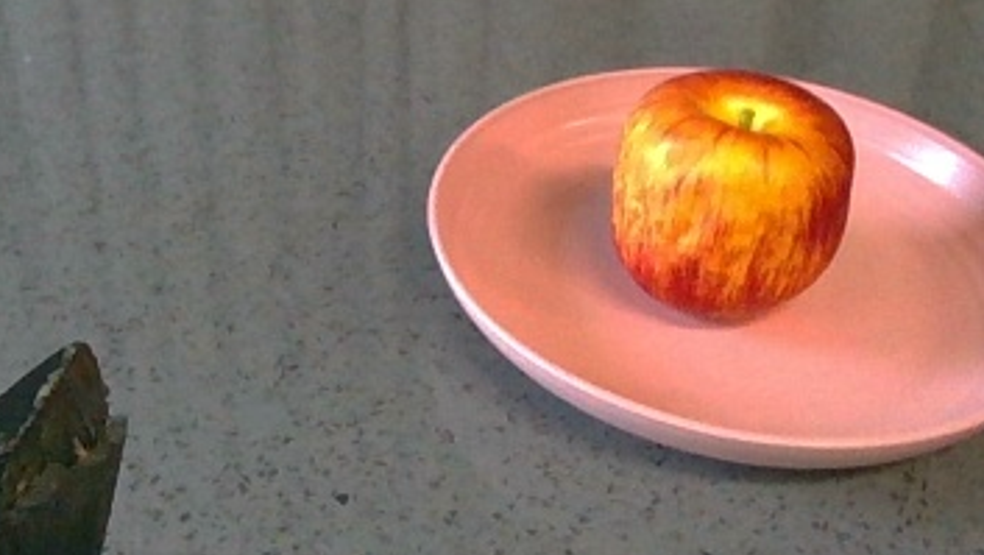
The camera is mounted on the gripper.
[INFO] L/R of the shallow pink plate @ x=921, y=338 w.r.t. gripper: Right.
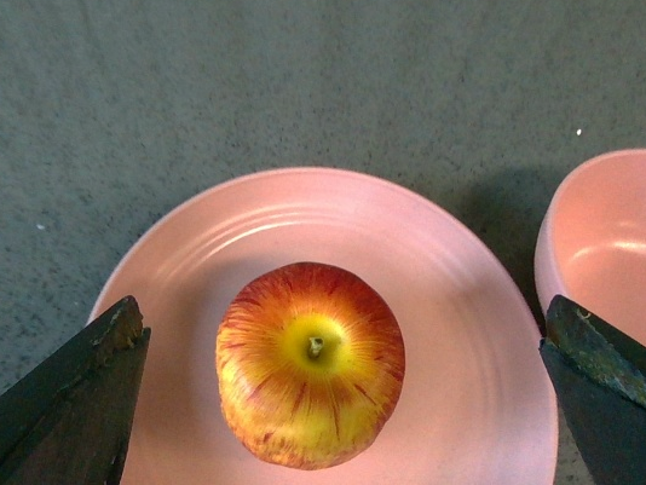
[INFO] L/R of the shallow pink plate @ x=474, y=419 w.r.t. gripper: Right.
